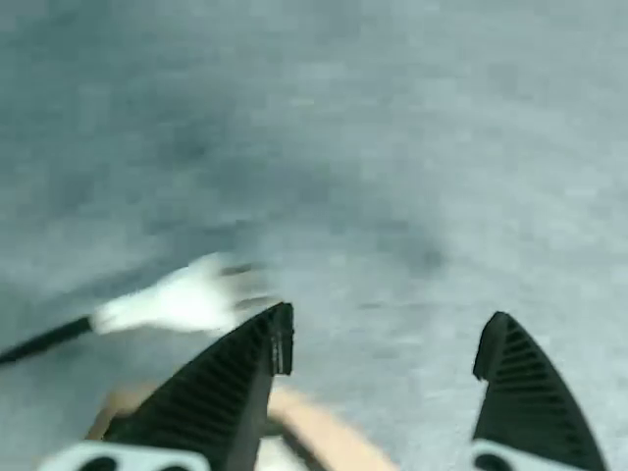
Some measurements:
- Can you tell if the spot at pixel [167, 60] is more than 7 centimetres away from the camera? True or false?
- True.
- Can you tell if the spot at pixel [458, 236] is more than 27 centimetres away from the camera? True or false?
- False.
- Can you tell if the spot at pixel [406, 150] is more than 20 centimetres away from the camera? True or false?
- False.
- Can you tell if the spot at pixel [385, 246] is more than 7.7 centimetres away from the camera? True or false?
- True.
- Can you tell if the spot at pixel [87, 303] is more than 21 centimetres away from the camera? True or false?
- False.
- Can you tell if the spot at pixel [546, 54] is more than 6.3 centimetres away from the camera? True or false?
- True.
- What distance separates the spot at pixel [106, 223] from the camera?
- 13.1 centimetres.
